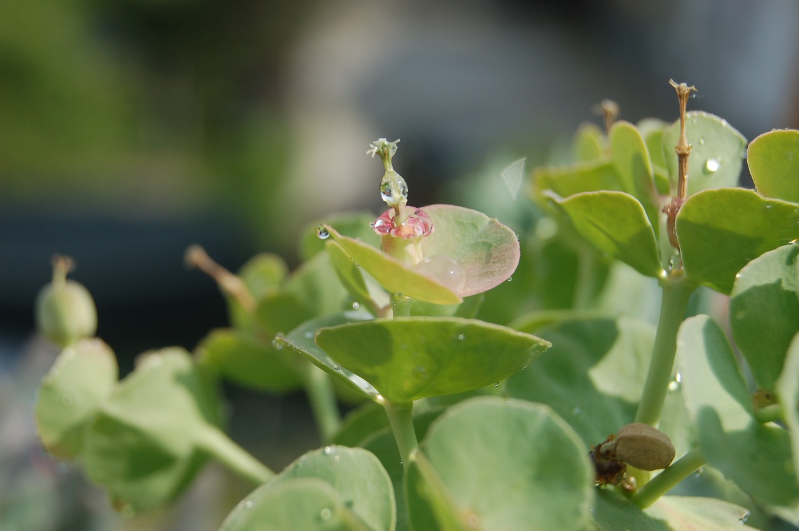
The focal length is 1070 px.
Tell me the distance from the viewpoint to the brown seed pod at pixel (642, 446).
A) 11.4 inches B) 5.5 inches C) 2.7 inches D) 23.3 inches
C
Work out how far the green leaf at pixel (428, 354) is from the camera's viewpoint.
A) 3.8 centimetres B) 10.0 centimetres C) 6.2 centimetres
C
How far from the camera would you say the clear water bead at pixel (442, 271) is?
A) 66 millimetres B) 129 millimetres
A
